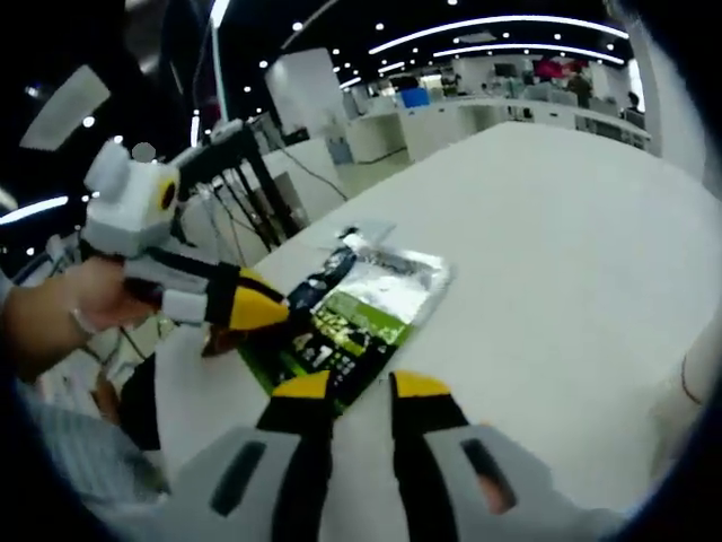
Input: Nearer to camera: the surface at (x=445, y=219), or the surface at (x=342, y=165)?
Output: the surface at (x=445, y=219)
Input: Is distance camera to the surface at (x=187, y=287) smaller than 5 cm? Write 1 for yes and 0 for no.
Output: 0
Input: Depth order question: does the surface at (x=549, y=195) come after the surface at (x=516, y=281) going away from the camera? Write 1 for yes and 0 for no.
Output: 1
